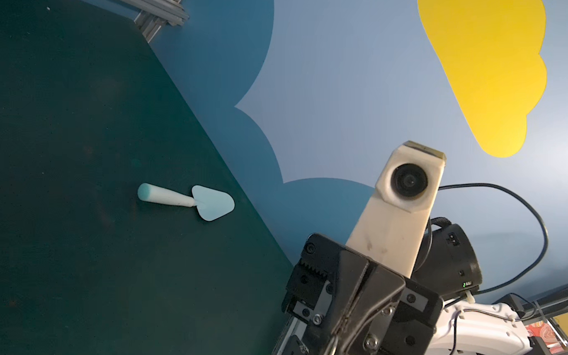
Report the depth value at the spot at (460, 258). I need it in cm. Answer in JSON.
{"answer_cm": 23.1}
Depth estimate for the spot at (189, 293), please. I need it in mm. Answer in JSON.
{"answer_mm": 430}
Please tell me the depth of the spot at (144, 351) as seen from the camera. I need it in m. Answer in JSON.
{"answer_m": 0.338}
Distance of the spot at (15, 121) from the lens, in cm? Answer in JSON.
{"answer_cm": 38.6}
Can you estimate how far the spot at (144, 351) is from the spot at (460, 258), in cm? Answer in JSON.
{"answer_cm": 37.4}
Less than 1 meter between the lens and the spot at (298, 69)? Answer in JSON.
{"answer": true}
